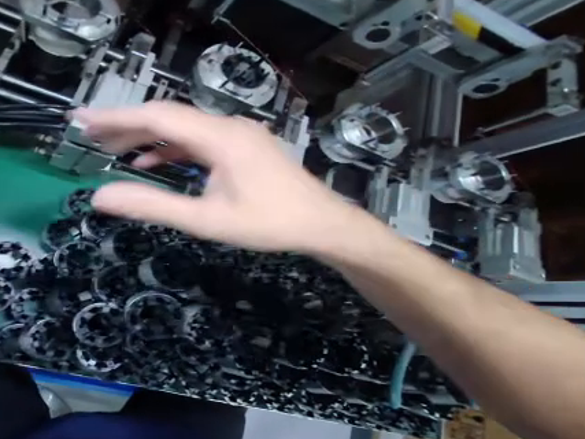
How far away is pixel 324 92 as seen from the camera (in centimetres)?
92.1

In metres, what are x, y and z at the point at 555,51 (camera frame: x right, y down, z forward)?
(0.255, -0.234, 0.604)

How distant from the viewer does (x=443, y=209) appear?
89.7 centimetres

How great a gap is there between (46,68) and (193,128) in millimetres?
328

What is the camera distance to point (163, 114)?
0.762ft

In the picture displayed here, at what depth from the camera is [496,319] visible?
293mm

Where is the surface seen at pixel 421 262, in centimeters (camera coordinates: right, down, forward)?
(6.4, 3.2, 27.6)

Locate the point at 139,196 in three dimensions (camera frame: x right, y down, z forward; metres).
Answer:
(-0.079, -0.017, 0.221)

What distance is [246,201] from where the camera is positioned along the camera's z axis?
23.7cm

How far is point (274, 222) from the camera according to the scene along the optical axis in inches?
9.60

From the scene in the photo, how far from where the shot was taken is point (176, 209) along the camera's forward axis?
0.225 metres

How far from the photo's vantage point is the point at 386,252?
0.268 metres

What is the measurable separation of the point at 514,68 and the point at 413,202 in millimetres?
251

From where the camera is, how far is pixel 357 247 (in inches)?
10.31
